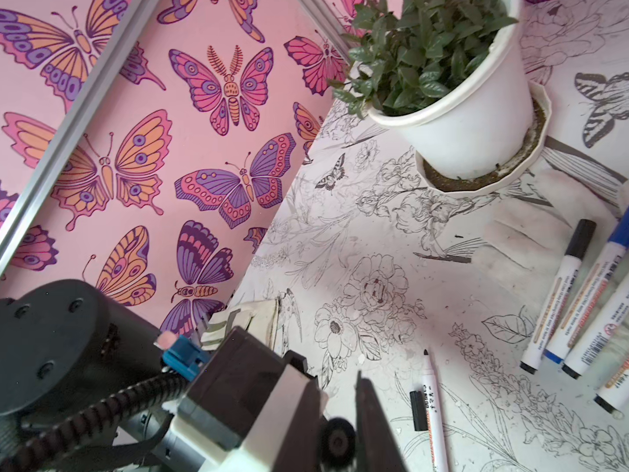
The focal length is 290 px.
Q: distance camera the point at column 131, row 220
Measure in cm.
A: Around 63.8 cm.
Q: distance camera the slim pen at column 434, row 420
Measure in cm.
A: Around 28.8 cm.
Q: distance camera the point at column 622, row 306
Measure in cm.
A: Around 20.9 cm.
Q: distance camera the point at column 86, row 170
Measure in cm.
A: Around 57.9 cm.
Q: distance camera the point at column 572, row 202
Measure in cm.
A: Around 26.6 cm.
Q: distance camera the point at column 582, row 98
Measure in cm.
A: Around 30.0 cm.
